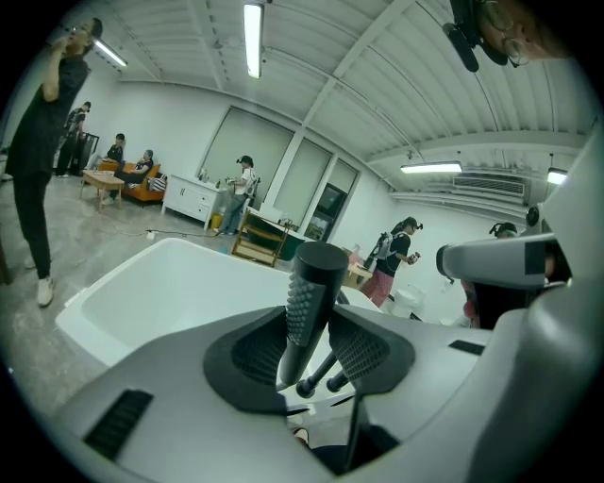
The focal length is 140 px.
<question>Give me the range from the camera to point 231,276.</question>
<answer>80.5 centimeters</answer>
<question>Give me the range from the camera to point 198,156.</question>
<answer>223.8 centimeters</answer>
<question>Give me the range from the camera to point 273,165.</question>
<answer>284.9 centimeters</answer>
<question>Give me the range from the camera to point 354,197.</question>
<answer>339.7 centimeters</answer>
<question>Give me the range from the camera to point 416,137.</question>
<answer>162.4 centimeters</answer>
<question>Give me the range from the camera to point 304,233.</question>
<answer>348.8 centimeters</answer>
